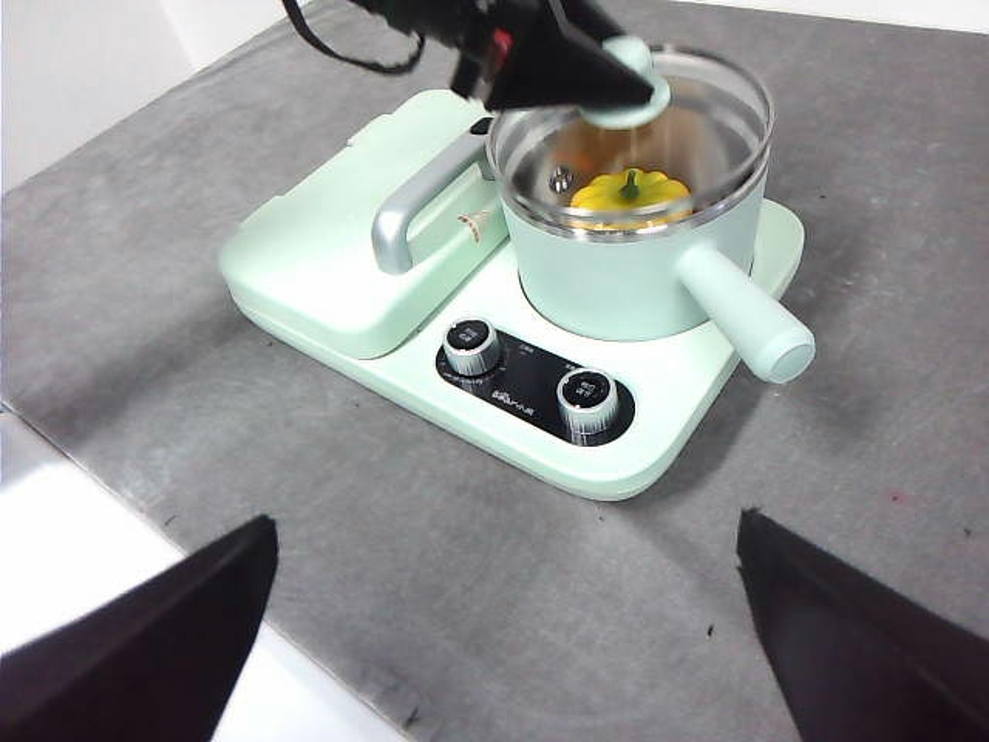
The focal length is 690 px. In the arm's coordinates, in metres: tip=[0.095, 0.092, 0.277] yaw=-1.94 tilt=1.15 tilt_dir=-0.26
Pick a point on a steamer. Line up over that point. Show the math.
Steamer: at (634, 263)
Where the gripper would land: below the picture
Error right in the picture ≈ 0.039 m
Error up in the picture ≈ 0.238 m
Picture right, in the arm's axes = (cos(yaw), sin(yaw)) = (cos(-1.94), sin(-1.94)) = (-0.361, -0.933)
Picture up, in the arm's axes = (-sin(yaw), cos(yaw)) = (0.933, -0.361)
Move = error right · picture right + error up · picture up = 0.039 · (-0.361, -0.933) + 0.238 · (0.933, -0.361) = (0.208, -0.122) m
Target = tip + move = (0.095, 0.092) + (0.208, -0.122) = (0.303, -0.030) m
Distance to move = √(0.208² + (-0.122)²) = 0.241 m
Already lined up (within 0.02 m)? 0.241 ≥ 0.02, so no
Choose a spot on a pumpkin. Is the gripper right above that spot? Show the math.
Pumpkin: at (628, 195)
Where the gripper would land: below the picture
Error right in the picture ≈ 0.043 m
Error up in the picture ≈ 0.308 m
Picture right, in the arm's axes = (cos(yaw), sin(yaw)) = (cos(-1.94), sin(-1.94)) = (-0.361, -0.933)
Picture up, in the arm's axes = (-sin(yaw), cos(yaw)) = (0.933, -0.361)
Move = error right · picture right + error up · picture up = 0.043 · (-0.361, -0.933) + 0.308 · (0.933, -0.361) = (0.272, -0.151) m
Target = tip + move = (0.095, 0.092) + (0.272, -0.151) = (0.367, -0.059) m
Distance to move = √(0.272² + (-0.151)²) = 0.311 m
Lined up (within 0.02 m)? 0.311 ≥ 0.02, so no
